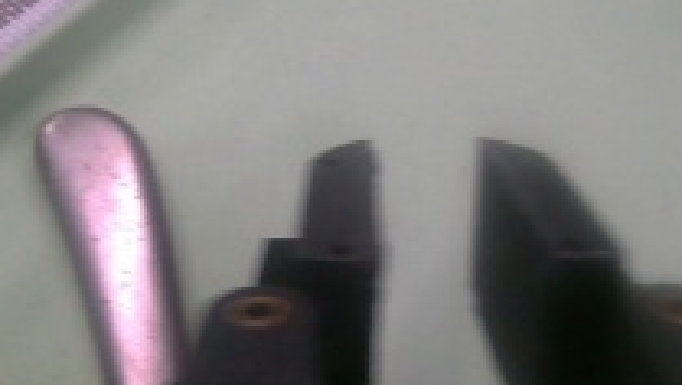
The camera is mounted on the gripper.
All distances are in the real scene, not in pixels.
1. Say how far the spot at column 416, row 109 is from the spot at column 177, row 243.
2.3 in
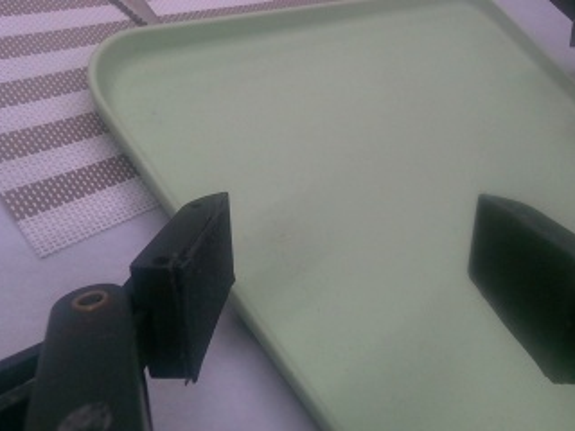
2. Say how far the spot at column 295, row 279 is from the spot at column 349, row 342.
1.2 in
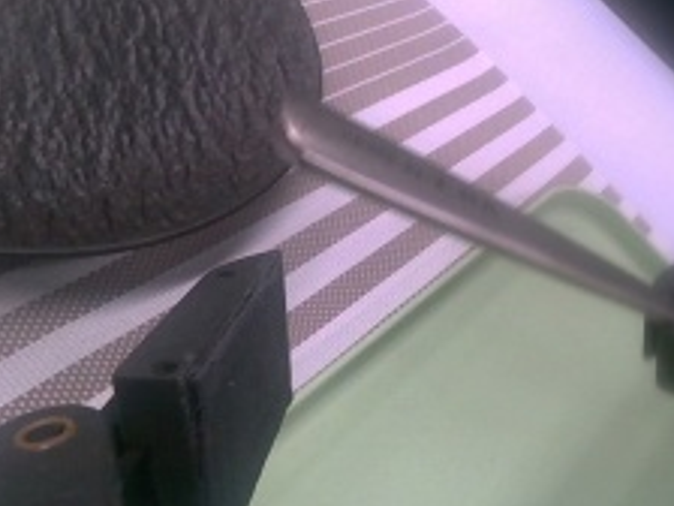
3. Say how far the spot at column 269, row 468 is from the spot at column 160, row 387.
5.1 in
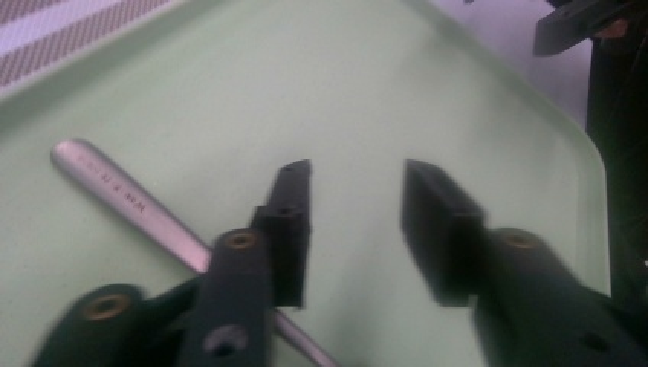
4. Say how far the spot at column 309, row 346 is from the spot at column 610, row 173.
11.6 in
